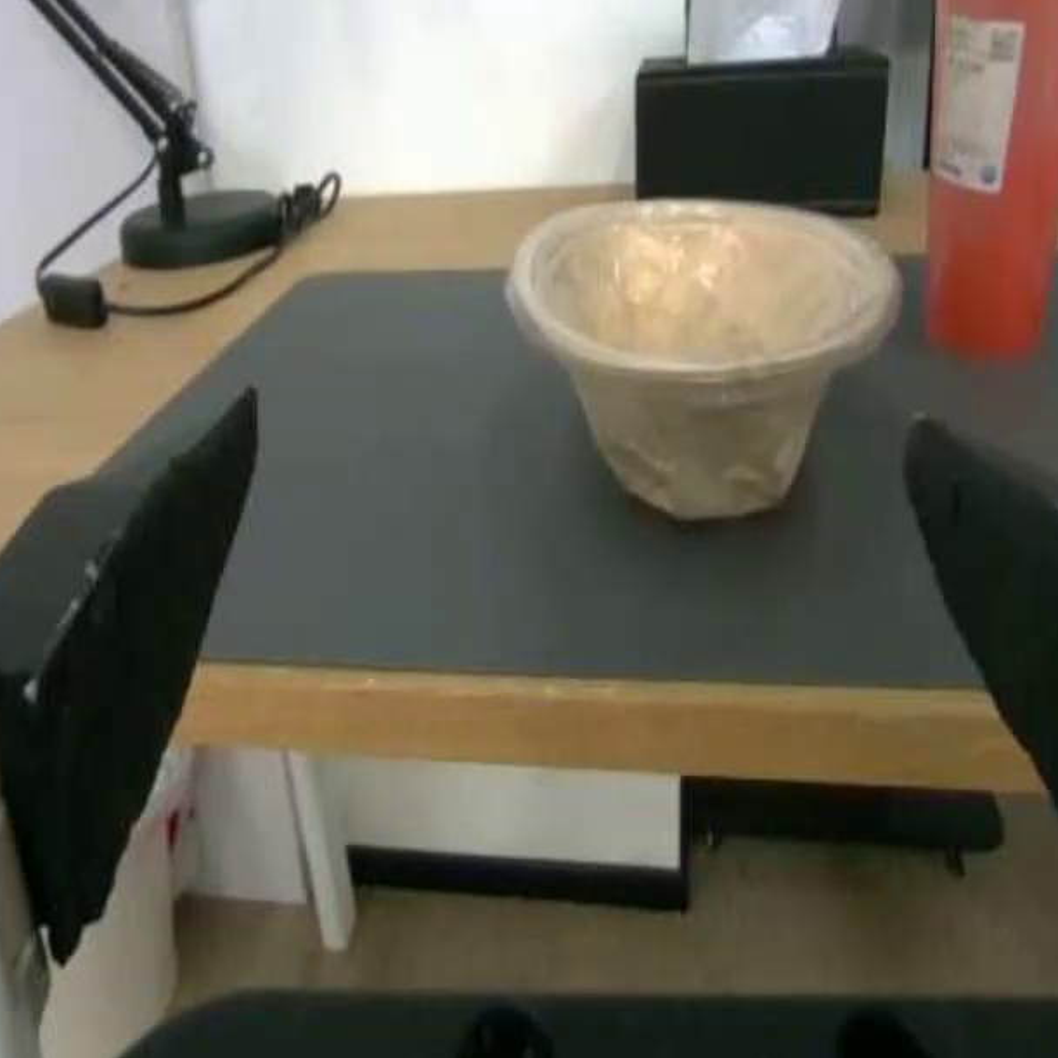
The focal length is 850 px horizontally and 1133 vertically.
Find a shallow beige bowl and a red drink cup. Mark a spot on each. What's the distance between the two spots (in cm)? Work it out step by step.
Shallow beige bowl: at (702, 322), depth: about 39.5 cm
Red drink cup: at (1027, 80), depth: about 37.6 cm
Difference in the image plane: about 16.3 cm
Depth difference = 39.5 - 37.6 = 1.9 cm
Total distance = sqrt(difference in the image plane^2 + depth difference^2) = sqrt(16.3^2 + 1.9^2) = 16.4 cm
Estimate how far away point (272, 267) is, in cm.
68.1
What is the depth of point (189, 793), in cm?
118.9
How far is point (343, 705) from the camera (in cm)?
28.2
